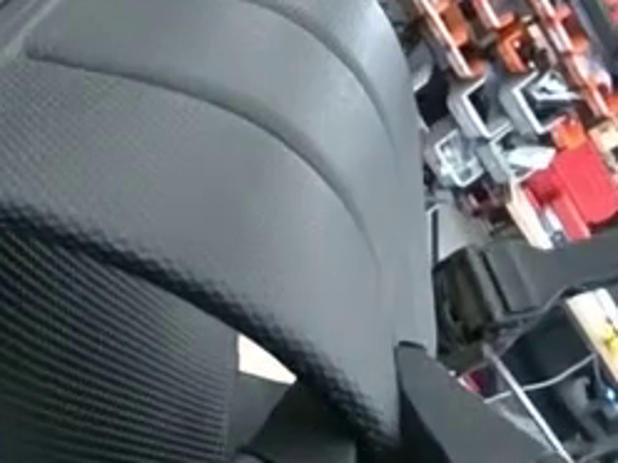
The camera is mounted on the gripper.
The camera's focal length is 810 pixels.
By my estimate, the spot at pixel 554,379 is 2.76 metres from the camera.
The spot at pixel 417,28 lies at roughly 2.08 metres from the camera.
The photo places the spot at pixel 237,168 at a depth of 0.09 metres.
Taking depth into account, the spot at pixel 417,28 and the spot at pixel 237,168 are 2.07 metres apart.
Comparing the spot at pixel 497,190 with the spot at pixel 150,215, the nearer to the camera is the spot at pixel 150,215.
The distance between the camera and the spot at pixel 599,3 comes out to 1.97 metres.
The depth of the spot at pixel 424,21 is 2.06 metres.
